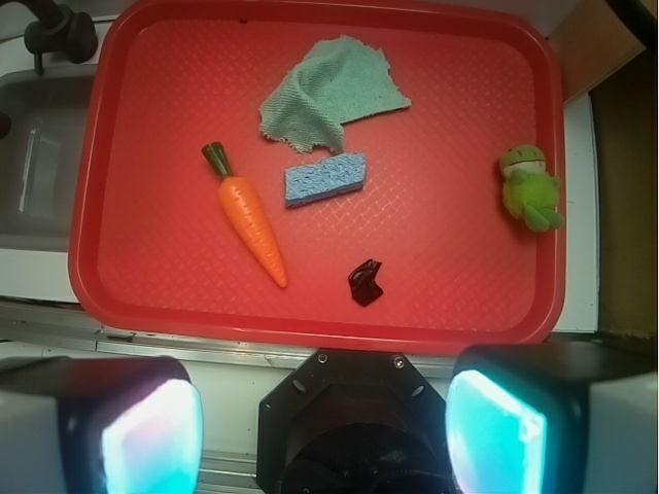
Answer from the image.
how big is the blue sponge at (324, 179) lengthwise
Measure in inches. Format: JSON
Answer:
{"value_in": 2.6}
I want to know how far the grey-blue cloth at (330, 94) is from the camera. Measure in inches. Format: JSON
Answer:
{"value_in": 11.5}
Teleop here, how wide is the blue sponge at (324, 179) so I can set the jaws, in inches? Format: JSON
Answer:
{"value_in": 1.1}
Can you estimate how far the blue sponge at (324, 179) is from the red tray at (154, 308), in inches? Format: JSON
Answer:
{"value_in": 7.0}
